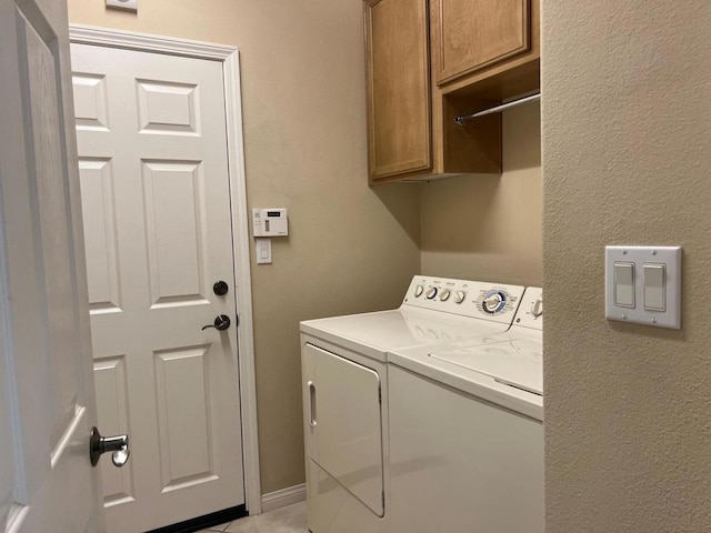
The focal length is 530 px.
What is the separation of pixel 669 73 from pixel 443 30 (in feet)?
4.82

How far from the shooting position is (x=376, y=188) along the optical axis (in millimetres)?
2625

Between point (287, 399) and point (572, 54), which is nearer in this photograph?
point (572, 54)

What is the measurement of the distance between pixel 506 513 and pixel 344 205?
5.42ft

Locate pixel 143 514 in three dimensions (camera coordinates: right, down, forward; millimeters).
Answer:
(-885, 1038, 2197)

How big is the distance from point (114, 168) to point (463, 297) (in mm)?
1480

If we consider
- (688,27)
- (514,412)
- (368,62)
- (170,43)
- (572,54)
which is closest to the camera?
(688,27)

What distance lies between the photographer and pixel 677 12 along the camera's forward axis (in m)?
0.66

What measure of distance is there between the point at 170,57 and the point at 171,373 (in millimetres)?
1309

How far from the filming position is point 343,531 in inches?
76.7

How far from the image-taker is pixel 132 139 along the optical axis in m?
2.09

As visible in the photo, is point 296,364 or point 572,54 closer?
point 572,54

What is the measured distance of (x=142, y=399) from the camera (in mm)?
2166

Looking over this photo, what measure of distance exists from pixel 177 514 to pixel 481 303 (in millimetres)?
1574

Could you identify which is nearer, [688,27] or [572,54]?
[688,27]

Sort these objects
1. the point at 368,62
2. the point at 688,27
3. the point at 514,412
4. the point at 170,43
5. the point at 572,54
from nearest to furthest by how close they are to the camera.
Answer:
the point at 688,27 → the point at 572,54 → the point at 514,412 → the point at 170,43 → the point at 368,62

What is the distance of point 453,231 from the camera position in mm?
2527

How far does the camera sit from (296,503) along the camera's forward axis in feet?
8.15

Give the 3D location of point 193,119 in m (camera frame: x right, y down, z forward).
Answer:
(-0.68, -0.62, 2.21)

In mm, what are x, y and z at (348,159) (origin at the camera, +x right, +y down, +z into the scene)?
(-35, -521, 2557)

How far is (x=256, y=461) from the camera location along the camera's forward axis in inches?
94.3

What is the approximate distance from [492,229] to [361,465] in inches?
44.9

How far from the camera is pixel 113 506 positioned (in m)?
2.14
